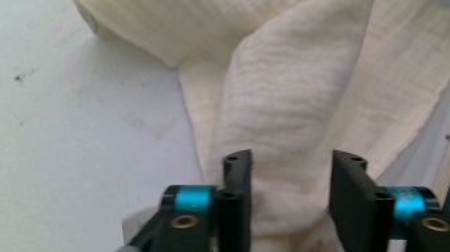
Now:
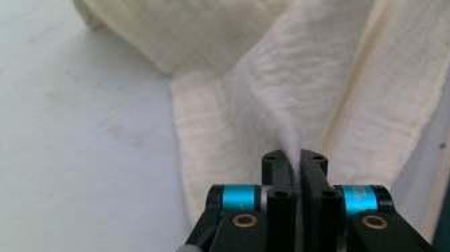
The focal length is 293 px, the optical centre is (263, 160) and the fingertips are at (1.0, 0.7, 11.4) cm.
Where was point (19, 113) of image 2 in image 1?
[53, 108]
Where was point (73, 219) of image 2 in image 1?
[102, 203]
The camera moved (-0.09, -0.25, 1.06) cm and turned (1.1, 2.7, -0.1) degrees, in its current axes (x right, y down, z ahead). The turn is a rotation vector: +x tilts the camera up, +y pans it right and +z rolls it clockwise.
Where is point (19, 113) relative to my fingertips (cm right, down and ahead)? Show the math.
In image 1: (53, 108)
Lens distortion: small
Without the rotation = (53, 108) rotated by (-1.1, -2.7, 0.1) degrees = (32, 112)
Disparity in x = 32 - 19 = 13 px
Pixels from centre = 32 - 263 = -231 px
Depth = (focal length · move right - pixels from centre · move ahead) / disparity = (293 · (-0.09) - (-231) · 1.06) / 13 = (-26.37 - (-244.86)) / 13 = 218.49 / 13 = 16.8 cm
Right of the camera ≈ -14.2 cm
Down from the camera ≈ -2.8 cm
Offset = (right, down, depth) - fingertips = (-14.2, -2.8, 16.8) - (1.0, 0.7, 11.4) = (-15.2, -3.5, 5.4) cm
Would closing now pinch that exact spot? no
